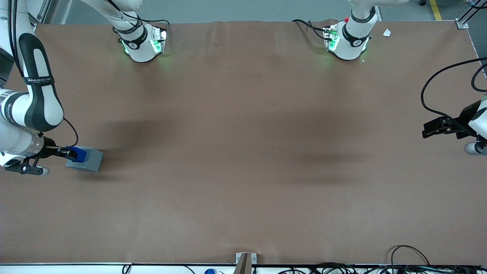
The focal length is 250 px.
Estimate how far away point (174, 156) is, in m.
1.12
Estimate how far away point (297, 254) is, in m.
0.97
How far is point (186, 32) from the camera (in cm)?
136.0
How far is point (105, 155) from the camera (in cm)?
112.5
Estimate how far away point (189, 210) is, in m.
1.03
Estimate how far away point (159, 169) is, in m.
1.10
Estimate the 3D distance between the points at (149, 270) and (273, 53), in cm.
112.4
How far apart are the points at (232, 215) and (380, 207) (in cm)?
60.6
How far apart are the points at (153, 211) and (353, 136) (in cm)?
92.5
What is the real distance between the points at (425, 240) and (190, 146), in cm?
102.3
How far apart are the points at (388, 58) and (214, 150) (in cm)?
99.9
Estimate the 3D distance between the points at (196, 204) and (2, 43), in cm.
77.3
